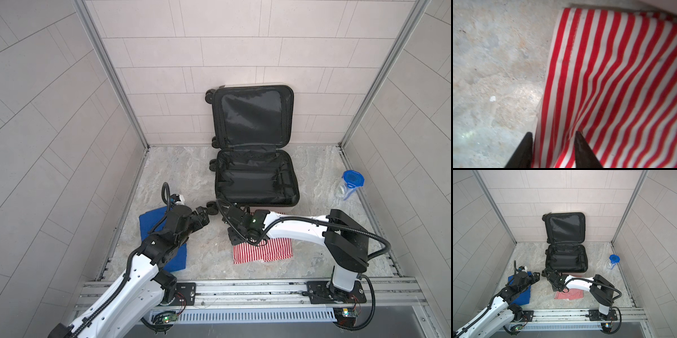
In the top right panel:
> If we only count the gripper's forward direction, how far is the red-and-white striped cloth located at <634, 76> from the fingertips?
about 1.0 in
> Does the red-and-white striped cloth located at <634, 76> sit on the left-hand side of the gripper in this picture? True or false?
false
